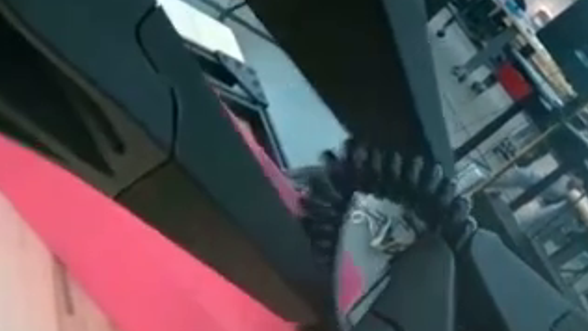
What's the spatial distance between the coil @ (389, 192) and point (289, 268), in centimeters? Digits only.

2.6

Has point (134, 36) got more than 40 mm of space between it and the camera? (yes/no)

Yes.

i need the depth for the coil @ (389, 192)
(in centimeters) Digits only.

11.0

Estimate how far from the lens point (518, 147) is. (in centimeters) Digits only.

342.4

